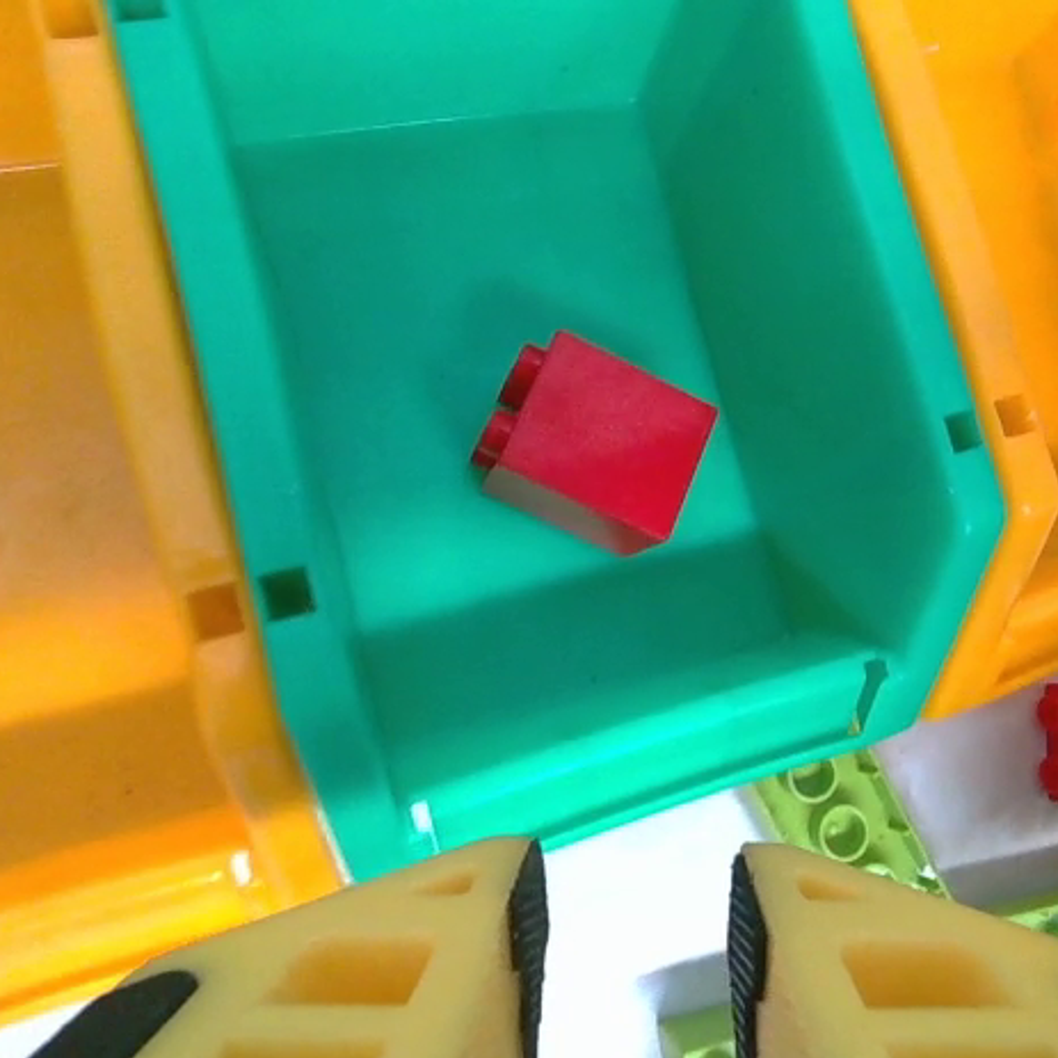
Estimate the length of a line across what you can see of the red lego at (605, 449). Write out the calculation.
True size ~ 4.6 cm
Edge pixels: (498, 398), (688, 489)
Apparent size = sqrt((688 - 498)**2 + (489 - 398)**2) = 211 px
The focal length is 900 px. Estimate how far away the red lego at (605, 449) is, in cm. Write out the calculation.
Depth = focal length * true size / apparent size = 900 * 4.6 / 211 = 19.6 cm
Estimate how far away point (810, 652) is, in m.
0.19
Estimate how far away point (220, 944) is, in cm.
6.8
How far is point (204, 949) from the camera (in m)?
0.07
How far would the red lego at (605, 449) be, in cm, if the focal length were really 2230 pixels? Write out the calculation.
Depth = focal length * true size / apparent size = 2230 * 4.6 / 211 = 48.6 cm
